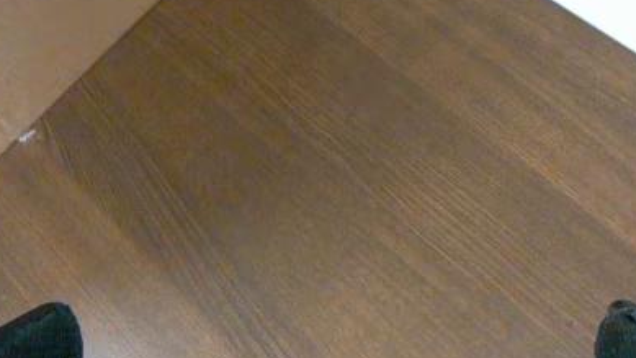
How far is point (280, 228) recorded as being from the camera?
1.550 ft

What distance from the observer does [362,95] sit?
492 mm

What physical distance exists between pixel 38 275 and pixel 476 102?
426mm

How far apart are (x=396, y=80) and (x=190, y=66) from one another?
20.4 cm

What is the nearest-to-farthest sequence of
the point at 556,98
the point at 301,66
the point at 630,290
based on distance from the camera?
the point at 630,290, the point at 556,98, the point at 301,66

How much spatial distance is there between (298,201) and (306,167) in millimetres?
32

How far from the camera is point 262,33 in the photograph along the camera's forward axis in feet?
1.723

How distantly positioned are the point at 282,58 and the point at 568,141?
0.275 metres

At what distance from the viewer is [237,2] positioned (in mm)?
538

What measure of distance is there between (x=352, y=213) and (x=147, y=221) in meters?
0.186

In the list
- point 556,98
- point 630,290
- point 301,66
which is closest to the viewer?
point 630,290

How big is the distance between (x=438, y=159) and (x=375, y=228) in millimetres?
83

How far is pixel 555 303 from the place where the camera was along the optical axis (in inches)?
16.64

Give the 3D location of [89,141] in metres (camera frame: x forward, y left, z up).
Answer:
(0.523, 0.221, 0.037)

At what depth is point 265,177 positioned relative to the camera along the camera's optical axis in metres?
0.486

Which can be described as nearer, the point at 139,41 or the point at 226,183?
the point at 226,183

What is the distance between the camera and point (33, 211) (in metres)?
0.514

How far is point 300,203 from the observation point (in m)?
0.475

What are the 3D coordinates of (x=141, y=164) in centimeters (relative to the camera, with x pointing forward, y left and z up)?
(50.9, 16.5, 1.5)

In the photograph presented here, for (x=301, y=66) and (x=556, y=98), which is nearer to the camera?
(x=556, y=98)

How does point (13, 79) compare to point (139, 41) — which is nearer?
point (13, 79)

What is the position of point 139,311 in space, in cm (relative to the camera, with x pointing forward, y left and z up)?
(47.4, 15.3, -11.3)

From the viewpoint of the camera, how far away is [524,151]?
0.457 metres
